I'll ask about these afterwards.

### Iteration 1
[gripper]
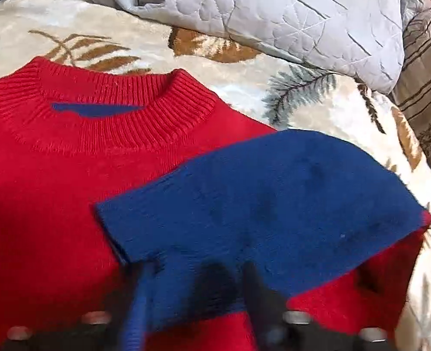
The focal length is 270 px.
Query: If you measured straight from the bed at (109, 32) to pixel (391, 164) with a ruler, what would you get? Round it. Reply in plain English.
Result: Roughly 40 cm.
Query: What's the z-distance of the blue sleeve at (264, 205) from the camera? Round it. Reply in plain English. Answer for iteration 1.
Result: It's roughly 14 cm from the lens.

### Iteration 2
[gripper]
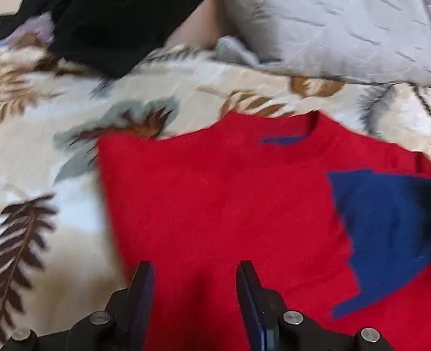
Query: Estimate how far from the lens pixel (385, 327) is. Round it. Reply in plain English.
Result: The camera is 15 cm from pixel (385, 327).
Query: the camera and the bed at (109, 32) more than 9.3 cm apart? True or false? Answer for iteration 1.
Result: True
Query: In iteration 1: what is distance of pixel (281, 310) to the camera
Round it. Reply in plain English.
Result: Close to 8 cm.
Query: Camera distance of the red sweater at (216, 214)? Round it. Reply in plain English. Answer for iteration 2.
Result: Close to 18 cm.
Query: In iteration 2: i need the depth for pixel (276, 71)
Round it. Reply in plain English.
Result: Looks like 37 cm.
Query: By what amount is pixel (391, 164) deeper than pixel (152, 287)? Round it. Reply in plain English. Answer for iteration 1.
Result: Estimated 23 cm.
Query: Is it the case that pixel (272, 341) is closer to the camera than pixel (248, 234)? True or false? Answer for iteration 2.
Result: True
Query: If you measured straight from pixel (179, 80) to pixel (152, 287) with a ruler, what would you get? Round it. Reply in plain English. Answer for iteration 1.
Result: About 14 cm, straight-line.
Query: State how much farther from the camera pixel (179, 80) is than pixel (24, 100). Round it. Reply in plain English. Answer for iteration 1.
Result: 5 cm behind.
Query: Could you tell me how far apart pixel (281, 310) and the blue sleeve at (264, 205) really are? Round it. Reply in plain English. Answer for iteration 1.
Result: That's roughly 7 cm.
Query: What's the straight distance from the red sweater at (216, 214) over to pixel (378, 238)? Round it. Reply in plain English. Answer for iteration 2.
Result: Just about 14 cm.
